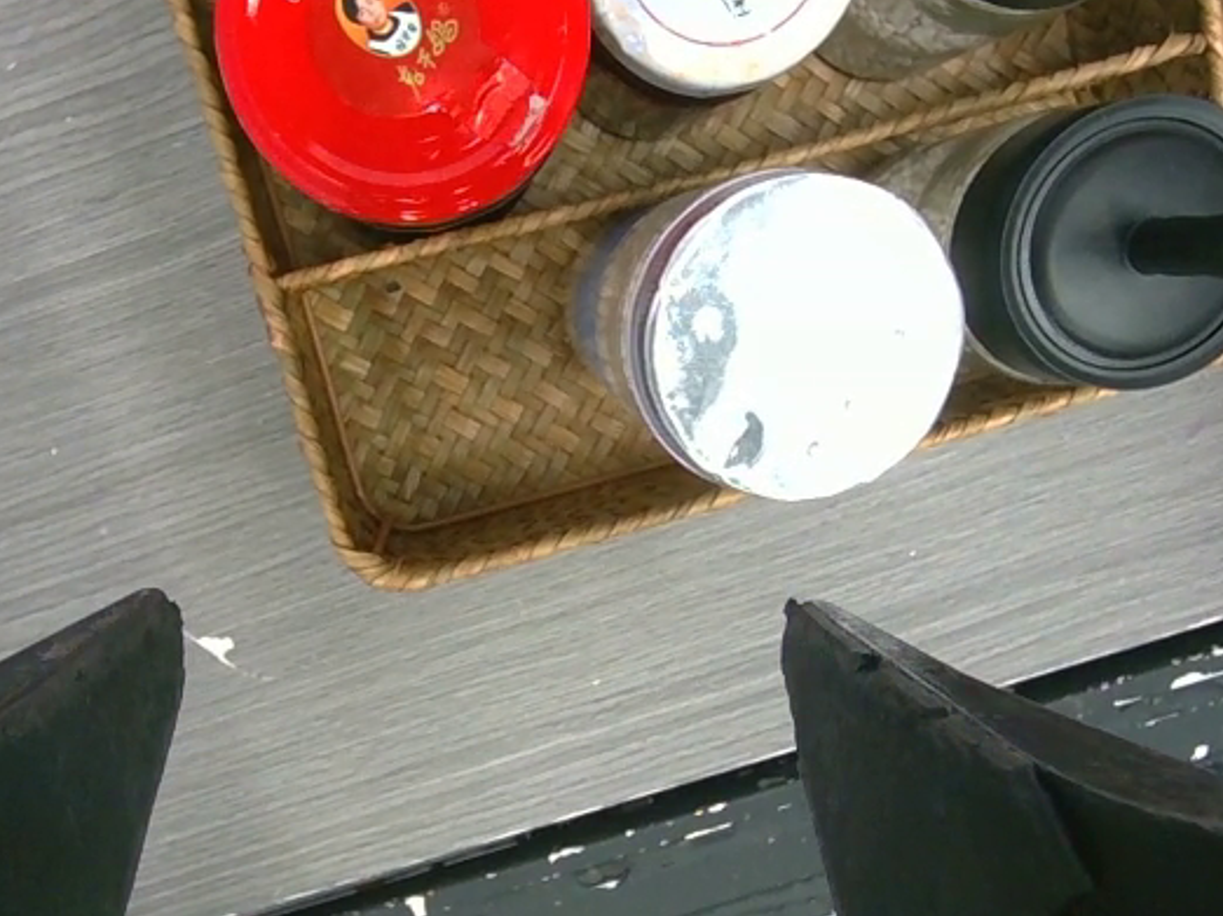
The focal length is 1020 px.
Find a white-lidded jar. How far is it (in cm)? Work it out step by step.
Location: (769, 319)
Opposite edges: (659, 436), (908, 205)
Span in pixels = √((908 − 659)² + (436 − 205)²) = 340 px
Physical span ≈ 5.7 cm
Depth = focal length × physical span ÷ span in pixels = 1020 × 5.7 ÷ 340 = 17.1 cm
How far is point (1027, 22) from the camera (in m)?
0.232
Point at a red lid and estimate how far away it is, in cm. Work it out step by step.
Location: (397, 31)
Opposite edges: (223, 78), (582, 78)
Span in pixels = 582 − 223 = 359 px
Physical span ≈ 6.3 cm
Depth = focal length × physical span ÷ span in pixels = 1020 × 6.3 ÷ 359 = 17.9 cm
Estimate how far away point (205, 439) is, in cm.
32.7
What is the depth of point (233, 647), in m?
0.343
